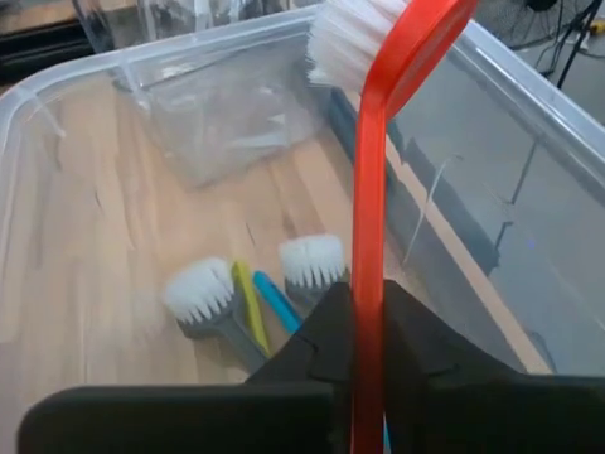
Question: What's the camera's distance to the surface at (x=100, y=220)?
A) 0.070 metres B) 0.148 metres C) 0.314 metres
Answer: C)

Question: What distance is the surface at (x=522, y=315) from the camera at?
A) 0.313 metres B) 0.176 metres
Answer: B)

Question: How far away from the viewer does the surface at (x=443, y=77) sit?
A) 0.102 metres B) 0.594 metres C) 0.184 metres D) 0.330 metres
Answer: C)

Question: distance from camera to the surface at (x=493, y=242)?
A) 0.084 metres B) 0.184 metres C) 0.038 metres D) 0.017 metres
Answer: B)

